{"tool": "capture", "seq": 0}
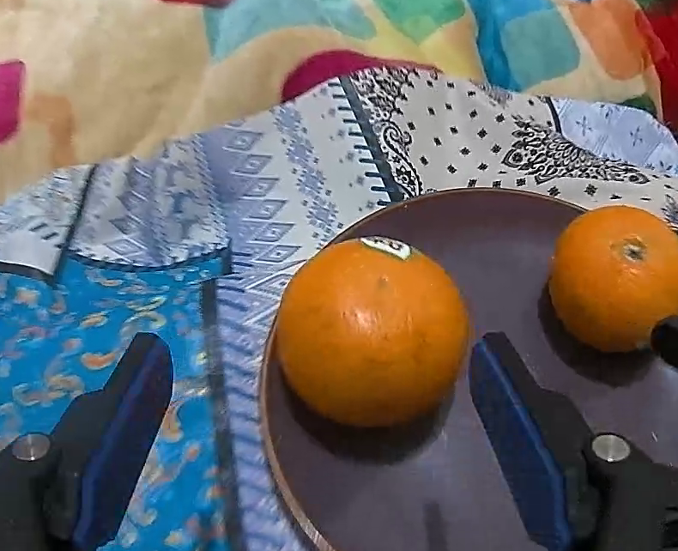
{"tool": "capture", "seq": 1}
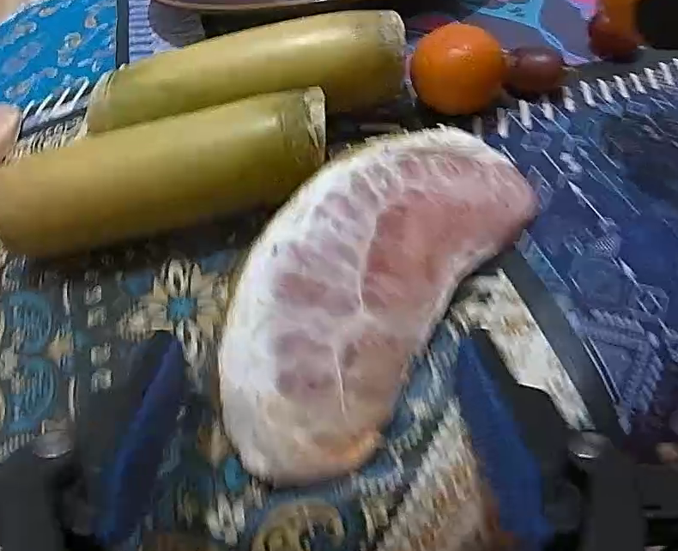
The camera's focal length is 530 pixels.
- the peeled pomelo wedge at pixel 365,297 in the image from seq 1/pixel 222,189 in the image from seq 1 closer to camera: peeled pomelo wedge at pixel 365,297 in the image from seq 1
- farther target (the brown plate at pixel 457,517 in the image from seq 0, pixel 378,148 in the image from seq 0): pixel 378,148 in the image from seq 0
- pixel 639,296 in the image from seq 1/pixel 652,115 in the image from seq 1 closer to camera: pixel 639,296 in the image from seq 1
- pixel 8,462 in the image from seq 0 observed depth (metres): 0.07
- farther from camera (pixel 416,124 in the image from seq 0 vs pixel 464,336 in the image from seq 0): pixel 416,124 in the image from seq 0
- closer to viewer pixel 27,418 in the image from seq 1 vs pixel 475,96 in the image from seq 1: pixel 27,418 in the image from seq 1
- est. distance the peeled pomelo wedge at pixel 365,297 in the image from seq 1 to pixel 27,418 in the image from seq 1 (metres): 0.11
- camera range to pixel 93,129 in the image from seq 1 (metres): 0.17
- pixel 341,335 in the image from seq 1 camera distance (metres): 0.12
